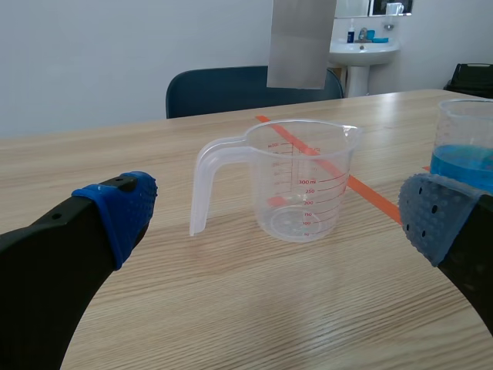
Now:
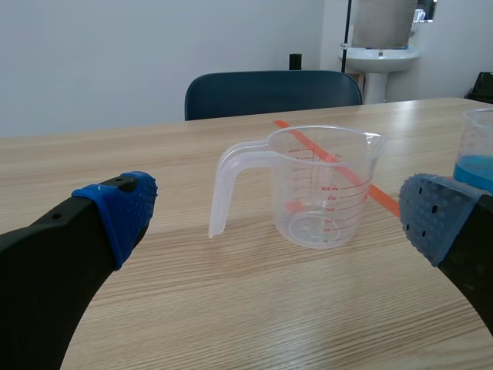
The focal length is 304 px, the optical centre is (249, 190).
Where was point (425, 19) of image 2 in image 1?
[404, 12]
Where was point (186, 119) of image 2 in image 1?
[168, 117]
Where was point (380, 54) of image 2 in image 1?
[361, 47]
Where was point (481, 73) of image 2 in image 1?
[458, 65]
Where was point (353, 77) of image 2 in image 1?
[335, 71]
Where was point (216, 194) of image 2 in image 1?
[195, 191]
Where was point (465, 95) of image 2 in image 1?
[444, 87]
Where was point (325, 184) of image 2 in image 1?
[304, 178]
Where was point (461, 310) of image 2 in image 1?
[438, 296]
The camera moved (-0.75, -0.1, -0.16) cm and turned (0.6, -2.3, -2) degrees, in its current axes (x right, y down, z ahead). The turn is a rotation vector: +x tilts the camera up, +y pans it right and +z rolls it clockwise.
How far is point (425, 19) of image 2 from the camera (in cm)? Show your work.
In image 1: (404, 12)
Lens distortion: small
Without the rotation = (404, 12) rotated by (-0.6, 2.3, 2) degrees = (425, 18)
Shift in y = 18 - 19 = -1 px, too small to triangulate
Estimated depth ≈ 219.2 cm
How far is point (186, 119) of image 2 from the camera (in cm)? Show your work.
In image 1: (168, 117)
Lens distortion: small
Without the rotation = (168, 117) rotated by (-0.6, 2.3, 2) degrees = (184, 119)
Shift in x = 184 - 186 = -2 px, too small to triangulate
Estimated depth ≈ 72.4 cm
